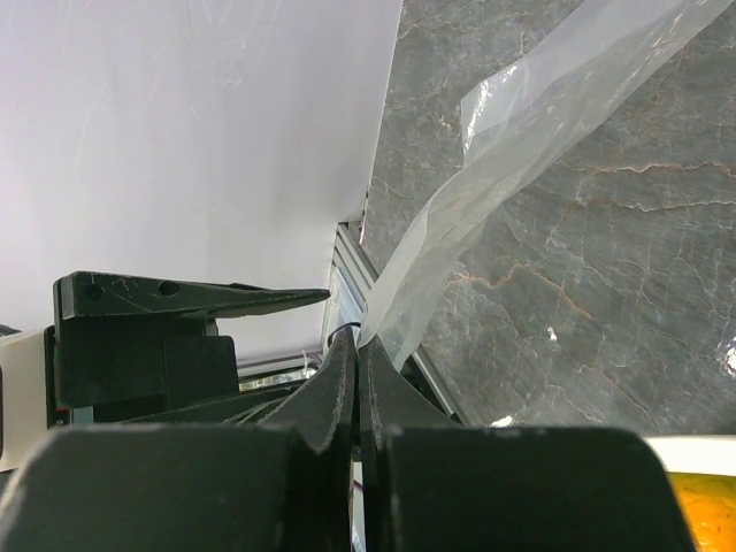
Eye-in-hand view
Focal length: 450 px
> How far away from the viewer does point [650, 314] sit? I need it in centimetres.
25.4
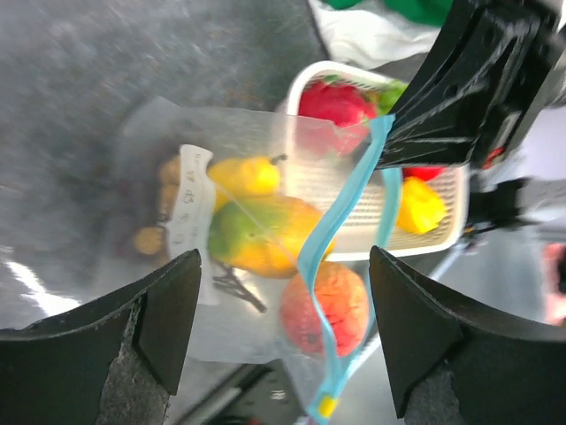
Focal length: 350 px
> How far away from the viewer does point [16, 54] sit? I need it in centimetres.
31.6
